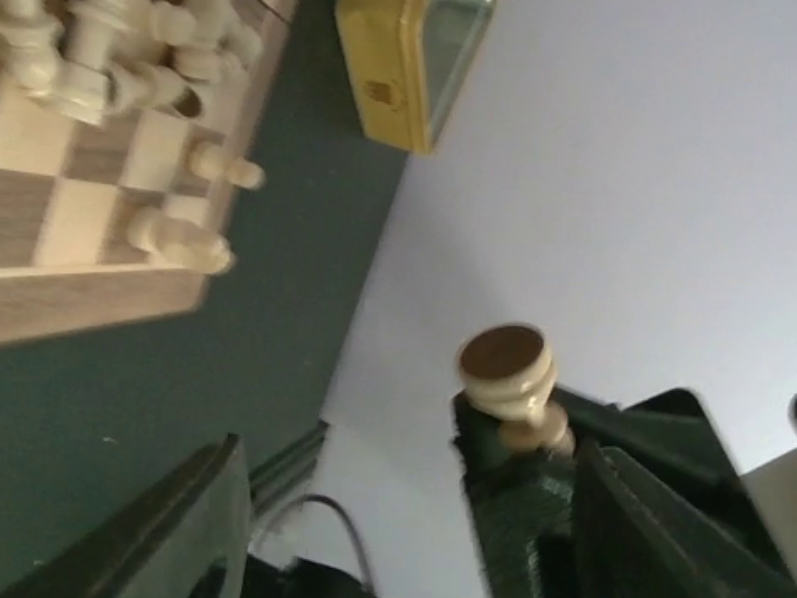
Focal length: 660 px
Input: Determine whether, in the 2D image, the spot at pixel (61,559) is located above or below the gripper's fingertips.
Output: below
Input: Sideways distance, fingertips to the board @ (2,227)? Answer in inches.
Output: 4.7 in to the left
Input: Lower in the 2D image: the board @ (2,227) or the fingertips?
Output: the fingertips
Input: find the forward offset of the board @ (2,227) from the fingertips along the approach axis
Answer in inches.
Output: approx. 4.0 in
